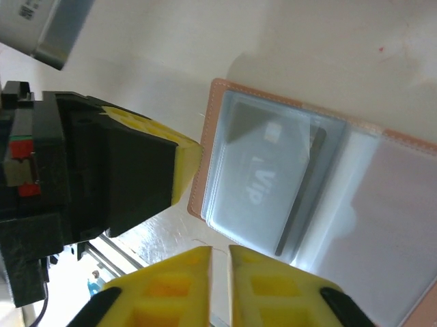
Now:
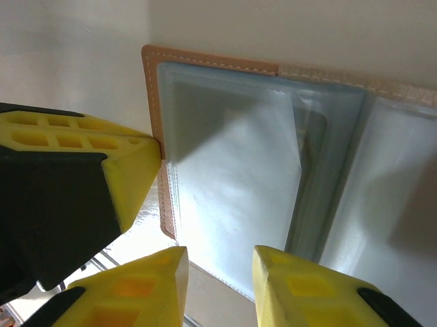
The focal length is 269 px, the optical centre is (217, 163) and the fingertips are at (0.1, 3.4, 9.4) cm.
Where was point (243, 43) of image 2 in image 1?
[282, 88]
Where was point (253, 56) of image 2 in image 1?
[288, 96]
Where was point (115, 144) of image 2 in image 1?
[178, 140]
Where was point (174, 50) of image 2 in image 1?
[237, 84]
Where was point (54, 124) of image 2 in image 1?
[138, 120]
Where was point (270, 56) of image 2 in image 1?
[298, 97]
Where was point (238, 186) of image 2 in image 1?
[267, 169]
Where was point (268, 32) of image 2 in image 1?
[298, 85]
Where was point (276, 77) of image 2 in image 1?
[300, 109]
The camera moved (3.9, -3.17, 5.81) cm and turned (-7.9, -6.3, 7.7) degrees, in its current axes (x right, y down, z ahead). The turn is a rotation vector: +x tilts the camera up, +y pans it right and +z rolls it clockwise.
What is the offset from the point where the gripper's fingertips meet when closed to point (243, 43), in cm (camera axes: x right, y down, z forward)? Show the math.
Same point in image 1: (282, 88)
Lens distortion: small
Corrected for the turn = (282, 88) rotated by (7.9, 6.3, -7.7) degrees = (304, 32)
Shift in x = 304 - 243 = 61 px
Pixels from centre = 304 - 217 = 87 px
Depth = (focal length · move right - pixels from centre · move ahead) / shift = (269 · 3.9 - 87 · 5.81) / 61 = (1049.1 - 505.47) / 61 = 543.63 / 61 = 8.9 cm
Right of the camera = (x - centre x) · depth / focal length = (243 - 217) · 8.9 / 269 = 0.9 cm
Down from the camera = (y - centre y) · depth / focal length = (43 - 163) · 8.9 / 269 = -4.0 cm
From the fingertips = (right, down, depth) - fingertips = (0.9, -4.0, 8.9) - (0.1, 3.4, 9.4) = (0.8, -7.4, -0.5) cm
If I closed now, would that point be between the fingertips? no
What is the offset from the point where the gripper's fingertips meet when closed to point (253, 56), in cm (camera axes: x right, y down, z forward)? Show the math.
Same point in image 1: (288, 96)
Lens distortion: small
Corrected for the turn = (288, 96) rotated by (7.9, 6.3, -7.7) degrees = (312, 40)
Shift in x = 312 - 253 = 59 px
Pixels from centre = 312 - 217 = 95 px
Depth = (focal length · move right - pixels from centre · move ahead) / shift = (269 · 3.9 - 95 · 5.81) / 59 = (1049.1 - 551.95) / 59 = 497.15 / 59 = 8.4 cm
Right of the camera = (x - centre x) · depth / focal length = (253 - 217) · 8.4 / 269 = 1.1 cm
Down from the camera = (y - centre y) · depth / focal length = (56 - 163) · 8.4 / 269 = -3.3 cm
From the fingertips = (right, down, depth) - fingertips = (1.1, -3.3, 8.4) - (0.1, 3.4, 9.4) = (1.0, -6.7, -1.0) cm
If I closed now, would that point be between the fingertips? no
